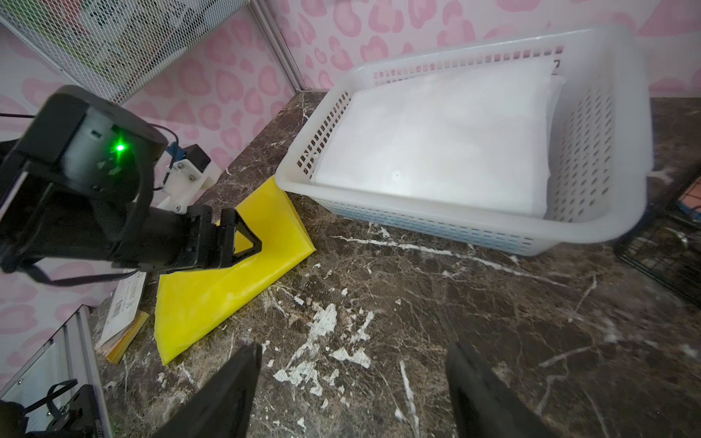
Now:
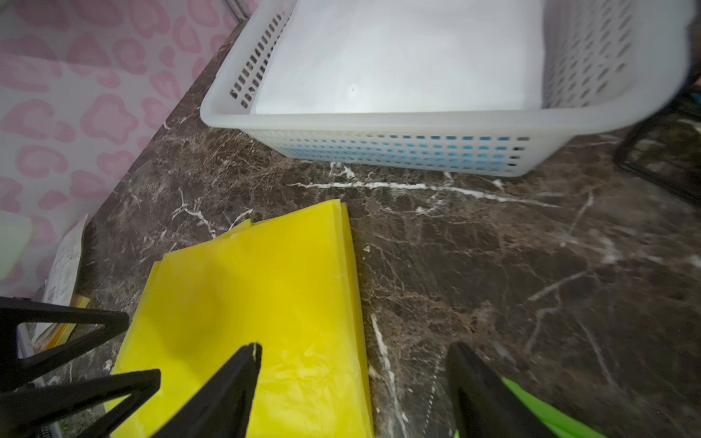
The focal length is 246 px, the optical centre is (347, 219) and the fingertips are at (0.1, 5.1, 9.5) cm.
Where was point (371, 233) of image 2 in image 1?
[402, 288]
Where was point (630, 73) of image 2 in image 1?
[607, 201]
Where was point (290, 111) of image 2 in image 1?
[343, 183]
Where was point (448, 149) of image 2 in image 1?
[472, 234]
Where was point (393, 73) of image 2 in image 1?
[428, 167]
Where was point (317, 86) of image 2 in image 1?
[368, 166]
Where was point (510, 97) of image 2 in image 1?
[521, 200]
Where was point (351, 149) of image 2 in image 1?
[388, 218]
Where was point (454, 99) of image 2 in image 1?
[477, 195]
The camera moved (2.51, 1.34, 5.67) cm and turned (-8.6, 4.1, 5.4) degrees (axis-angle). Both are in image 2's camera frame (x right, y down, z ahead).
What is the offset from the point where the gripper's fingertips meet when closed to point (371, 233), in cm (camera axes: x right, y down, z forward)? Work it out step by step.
In image 1: (402, 288)
Lens distortion: small
Corrected for the turn = (402, 288) rotated by (8.6, -4.1, -5.4) degrees = (387, 244)
Disparity in x = 387 - 371 = 16 px
Pixels from centre = 387 - 347 = 40 px
Depth = (focal length * move right - pixels from centre * move ahead) / disparity = (246 * 2.51 - 40 * 5.67) / 16 = (617.46 - 226.8) / 16 = 390.66 / 16 = 24.4 cm
Right of the camera = (x - centre x) * depth / focal length = (371 - 347) * 24.4 / 246 = 2.4 cm
Down from the camera = (y - centre y) * depth / focal length = (233 - 219) * 24.4 / 246 = 1.4 cm
Offset = (right, down, depth) - fingertips = (2.4, 1.4, 24.4) - (0.1, 5.1, 9.5) = (2.3, -3.7, 14.9) cm
Would closing now pinch that exact spot? no
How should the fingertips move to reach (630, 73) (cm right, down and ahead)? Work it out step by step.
In image 1: (607, 201)
Lens distortion: small, but non-square pixels can throw off triangulation
Estimated depth ≈ 12.3 cm
Right of the camera ≈ 14.2 cm
Down from the camera ≈ -6.8 cm
Offset = (right, down, depth) - fingertips = (14.2, -6.8, 12.3) - (0.1, 5.1, 9.5) = (14.1, -11.9, 2.8) cm
Would closing now pinch that exact spot? no
